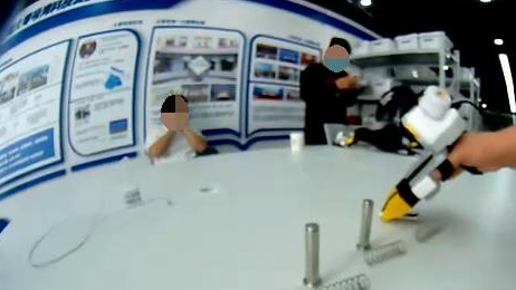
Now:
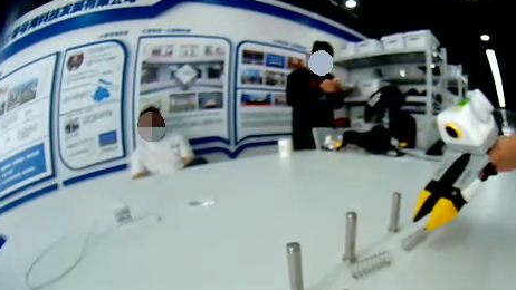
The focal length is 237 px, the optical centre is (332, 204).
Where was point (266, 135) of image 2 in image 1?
[277, 129]
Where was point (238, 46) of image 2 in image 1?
[252, 39]
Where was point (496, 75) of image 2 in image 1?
[508, 80]
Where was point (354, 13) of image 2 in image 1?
[369, 12]
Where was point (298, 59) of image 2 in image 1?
[312, 55]
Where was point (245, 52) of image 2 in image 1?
[258, 46]
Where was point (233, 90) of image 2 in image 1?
[246, 84]
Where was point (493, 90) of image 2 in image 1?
[504, 95]
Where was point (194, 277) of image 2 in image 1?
[205, 258]
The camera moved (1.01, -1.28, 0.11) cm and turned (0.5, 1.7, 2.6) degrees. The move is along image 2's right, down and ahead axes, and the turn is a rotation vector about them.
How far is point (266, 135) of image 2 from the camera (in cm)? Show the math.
Same point in image 1: (277, 129)
Lens distortion: small
Without the rotation = (277, 129) rotated by (-0.5, -1.7, -2.6) degrees = (266, 133)
Parallax in y = 133 - 135 = -2 px, too small to triangulate
Depth: about 247.4 cm
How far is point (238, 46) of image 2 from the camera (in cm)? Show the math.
Same point in image 1: (252, 39)
Lens distortion: too large to triangulate
Depth: about 186.1 cm
